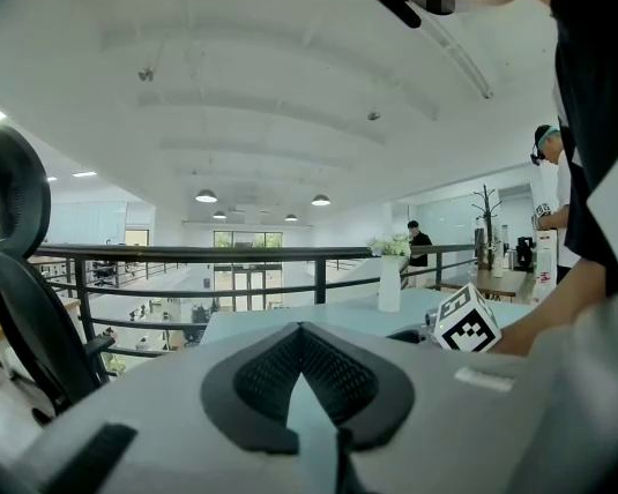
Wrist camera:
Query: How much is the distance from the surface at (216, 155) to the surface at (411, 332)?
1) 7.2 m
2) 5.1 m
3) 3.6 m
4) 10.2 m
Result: 2)
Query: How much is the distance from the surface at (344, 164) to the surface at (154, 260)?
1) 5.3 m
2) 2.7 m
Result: 1)
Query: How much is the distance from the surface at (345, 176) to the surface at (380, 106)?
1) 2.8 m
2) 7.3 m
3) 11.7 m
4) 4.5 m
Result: 1)
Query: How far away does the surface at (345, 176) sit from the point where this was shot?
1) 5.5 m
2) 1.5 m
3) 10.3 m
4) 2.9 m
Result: 1)
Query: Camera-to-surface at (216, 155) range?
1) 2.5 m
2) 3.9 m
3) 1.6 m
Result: 2)
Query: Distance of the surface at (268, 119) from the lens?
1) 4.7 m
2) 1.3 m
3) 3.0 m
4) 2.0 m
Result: 3)
